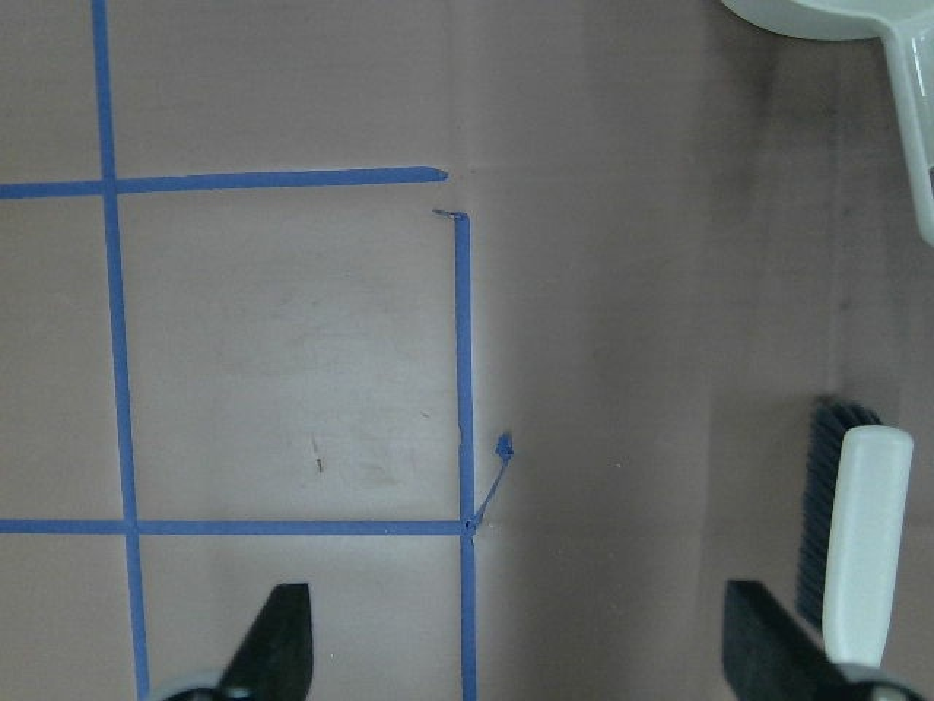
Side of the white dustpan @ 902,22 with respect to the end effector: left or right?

Relative to my fingers, the white dustpan @ 902,22 is on my right.

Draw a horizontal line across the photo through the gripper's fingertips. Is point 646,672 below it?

Yes.

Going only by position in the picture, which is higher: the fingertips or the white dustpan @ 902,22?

In the picture, the white dustpan @ 902,22 appears higher than the fingertips.

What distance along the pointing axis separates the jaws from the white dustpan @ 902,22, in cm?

Ignoring sideways offset, the white dustpan @ 902,22 is ahead of the fingertips along the gripper's axis by 22.4 cm.

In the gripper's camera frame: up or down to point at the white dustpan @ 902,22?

For the fingers to point right at the white dustpan @ 902,22, the wrist-cam view says move up.

